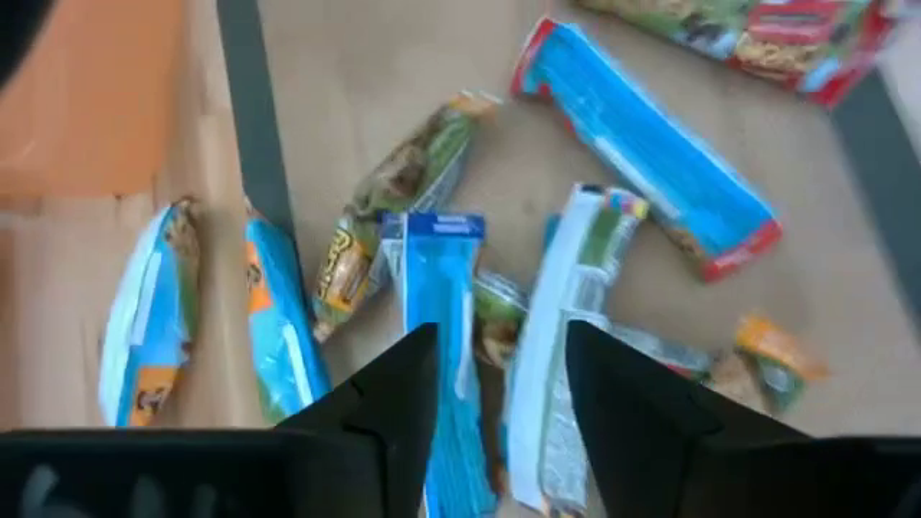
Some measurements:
**Say whether I should move up or down, in my camera's view, to point at the silvery bar at (553, 346).**
down

**how far in front of the tool tip is the blue bar at (438, 311), along the approach
Give it in mm. Digits only.**
67

**My fingers vs the blue bar at (438, 311): how far apart, left to right, in mm? Digits only. Use signs: + is right.**
-21

**Estimate how far the silvery bar at (553, 346) sits to the left or right of the gripper tips. Give it in mm. Digits only. Count right as positive.**
23

**What advance is still needed to bring the fingertips level with the silvery bar at (553, 346), in mm? Digits only.**
57

